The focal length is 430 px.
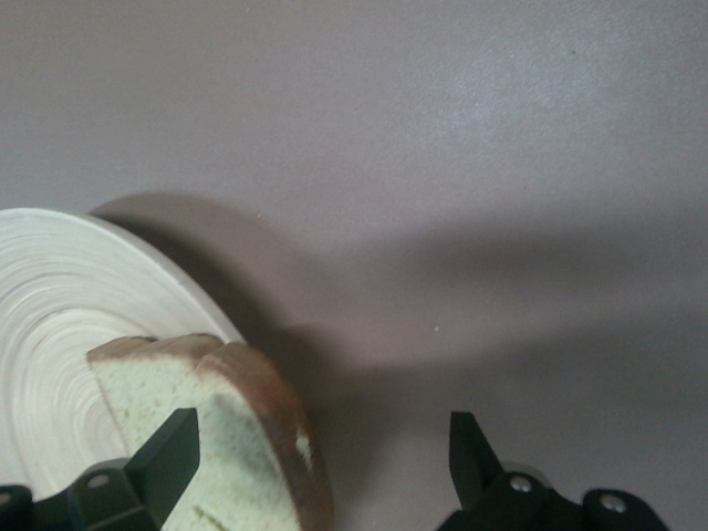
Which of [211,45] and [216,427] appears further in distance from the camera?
[211,45]

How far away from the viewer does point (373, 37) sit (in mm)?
179

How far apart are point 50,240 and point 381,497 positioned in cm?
21.7

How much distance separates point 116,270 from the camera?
0.214 m

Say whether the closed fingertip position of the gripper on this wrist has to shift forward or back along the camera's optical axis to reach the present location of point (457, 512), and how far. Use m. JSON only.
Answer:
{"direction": "back", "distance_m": 0.075}

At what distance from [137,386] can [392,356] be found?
0.122 metres

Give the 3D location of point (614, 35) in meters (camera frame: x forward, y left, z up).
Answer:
(0.150, -0.091, 0.082)

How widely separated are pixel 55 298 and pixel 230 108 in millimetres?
155

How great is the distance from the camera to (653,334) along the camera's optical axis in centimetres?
16.3

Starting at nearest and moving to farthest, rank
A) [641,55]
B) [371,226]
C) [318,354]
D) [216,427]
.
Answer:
[641,55]
[216,427]
[371,226]
[318,354]

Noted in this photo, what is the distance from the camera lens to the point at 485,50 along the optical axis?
6.50 inches

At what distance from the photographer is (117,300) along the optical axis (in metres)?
0.229

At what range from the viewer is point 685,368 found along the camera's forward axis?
0.162m

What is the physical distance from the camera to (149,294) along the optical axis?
212 millimetres

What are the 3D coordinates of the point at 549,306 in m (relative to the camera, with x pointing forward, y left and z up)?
(0.175, -0.079, -0.016)

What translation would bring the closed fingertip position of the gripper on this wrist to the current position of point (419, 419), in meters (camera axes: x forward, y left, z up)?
(0.040, -0.041, -0.013)

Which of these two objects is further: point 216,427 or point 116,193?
point 116,193

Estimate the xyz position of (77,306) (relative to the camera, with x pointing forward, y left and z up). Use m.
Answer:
(0.247, 0.162, -0.023)

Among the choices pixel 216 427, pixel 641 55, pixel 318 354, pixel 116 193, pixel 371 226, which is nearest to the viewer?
pixel 641 55

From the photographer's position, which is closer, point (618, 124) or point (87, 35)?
point (618, 124)

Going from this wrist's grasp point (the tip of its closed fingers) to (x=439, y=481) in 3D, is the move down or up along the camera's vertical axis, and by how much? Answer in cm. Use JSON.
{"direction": "down", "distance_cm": 4.5}

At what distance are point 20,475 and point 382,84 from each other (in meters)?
0.354

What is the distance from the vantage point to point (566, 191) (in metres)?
0.165

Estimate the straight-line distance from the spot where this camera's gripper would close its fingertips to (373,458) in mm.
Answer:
68

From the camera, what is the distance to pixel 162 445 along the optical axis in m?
0.124

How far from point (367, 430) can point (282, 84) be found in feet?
0.566

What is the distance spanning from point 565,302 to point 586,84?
8.3cm
